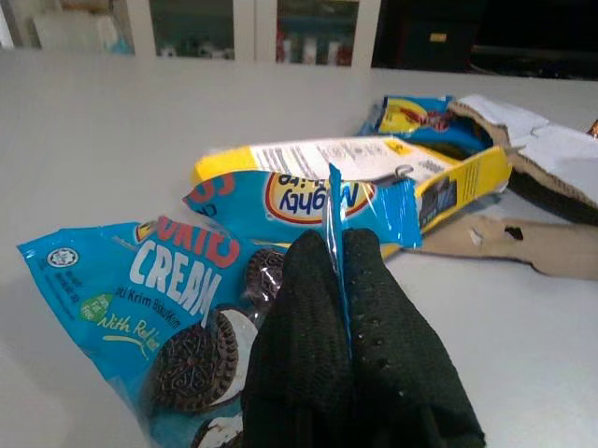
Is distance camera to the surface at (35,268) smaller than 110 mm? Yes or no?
no
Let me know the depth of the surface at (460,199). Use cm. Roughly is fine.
The camera is separated from the surface at (460,199) by 24 cm.
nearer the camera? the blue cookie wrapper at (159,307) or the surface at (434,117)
In the comparison between the blue cookie wrapper at (159,307) and the surface at (434,117), the closer to the camera is the blue cookie wrapper at (159,307).
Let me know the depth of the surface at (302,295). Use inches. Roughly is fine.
From the lens, the surface at (302,295) is about 3 in away.
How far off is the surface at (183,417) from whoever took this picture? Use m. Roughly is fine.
The z-distance from the camera to the surface at (183,417) is 0.12 m.
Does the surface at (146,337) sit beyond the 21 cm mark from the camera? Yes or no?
no
